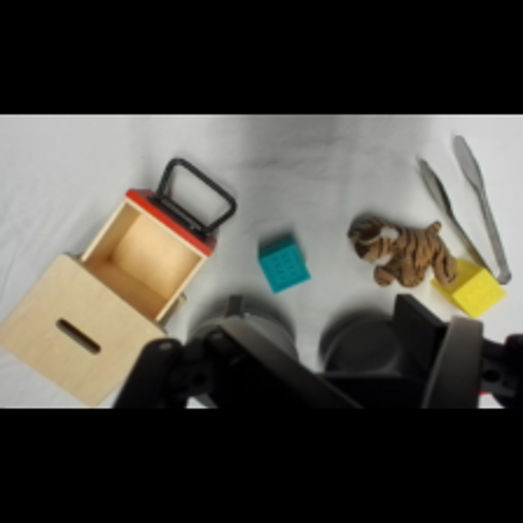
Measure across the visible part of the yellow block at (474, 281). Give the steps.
Real span ≈ 6.3 cm
Endpoints: (453, 303), (486, 270)
Span in the image = √((486 − 453)² + (303 − 270)²) = 47 px
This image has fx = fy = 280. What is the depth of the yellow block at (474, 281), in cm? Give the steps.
Depth = focal length × real span / span in the image = 280 × 6.3 / 47 = 37.5 cm
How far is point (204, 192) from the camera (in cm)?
40.2
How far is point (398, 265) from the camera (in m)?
0.390
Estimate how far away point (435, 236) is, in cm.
40.3
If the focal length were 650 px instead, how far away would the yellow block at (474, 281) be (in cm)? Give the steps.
Depth = focal length × real span / span in the image = 650 × 6.3 / 47 = 87.1 cm
